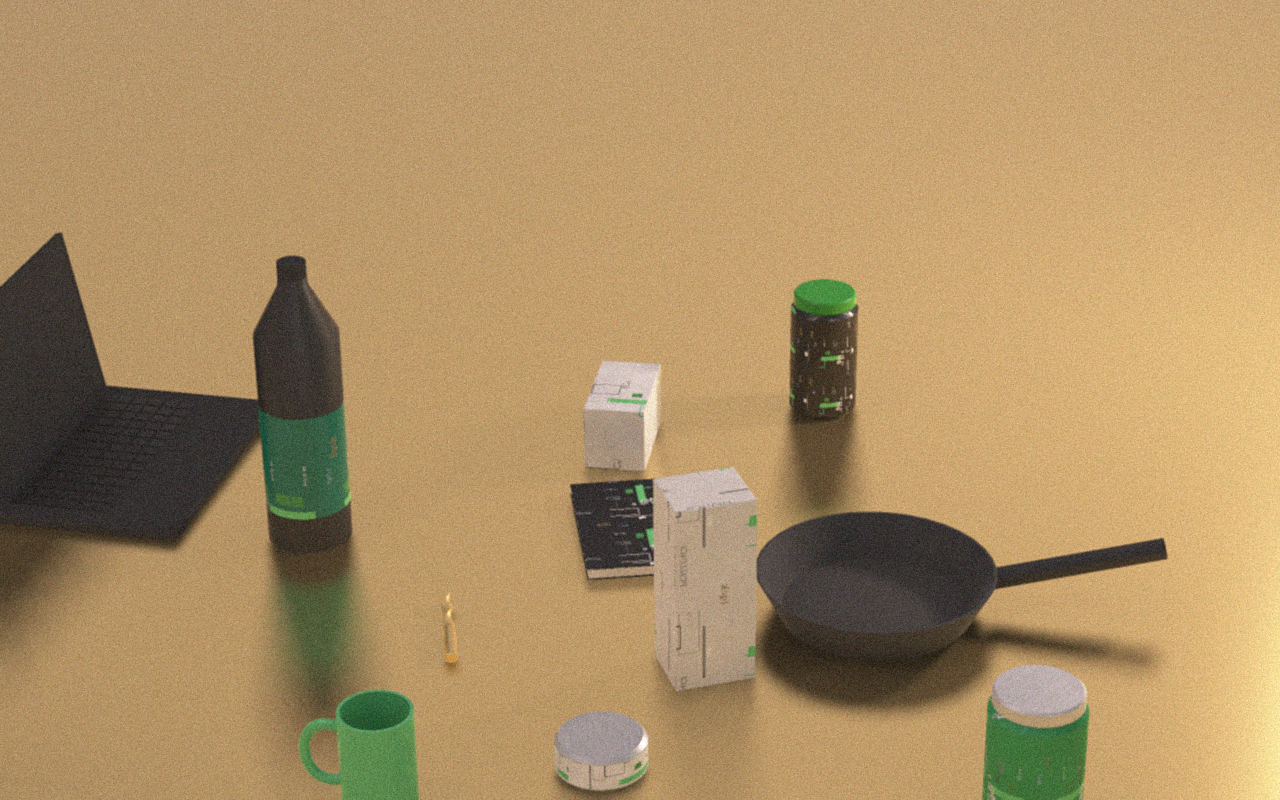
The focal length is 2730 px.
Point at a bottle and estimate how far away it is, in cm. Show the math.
Pixel: (302, 416)
Endpoints: (289, 256), (313, 552)
Size in pixels = sqrt((313 - 289)^2 + (552 - 256)^2) = 297 px
Real size: about 31.9 cm
Depth = focal length * real size / size in pixels = 2730 * 31.9 / 297 = 293.2 cm
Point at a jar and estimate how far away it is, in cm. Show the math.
Pixel: (1036, 735)
Endpoints: (986, 731), (1087, 736)
Size in pixels = sqrt((1087 - 986)^2 + (736 - 731)^2) = 101 px
Real size: about 8.4 cm
Depth = focal length * real size / size in pixels = 2730 * 8.4 / 101 = 227.0 cm
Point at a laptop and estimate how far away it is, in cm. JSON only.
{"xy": [95, 427], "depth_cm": 306.3}
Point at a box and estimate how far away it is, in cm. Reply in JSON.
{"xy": [622, 416], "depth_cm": 295.7}
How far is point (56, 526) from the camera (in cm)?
287.8
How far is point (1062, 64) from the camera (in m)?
4.146
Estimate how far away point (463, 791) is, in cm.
244.3
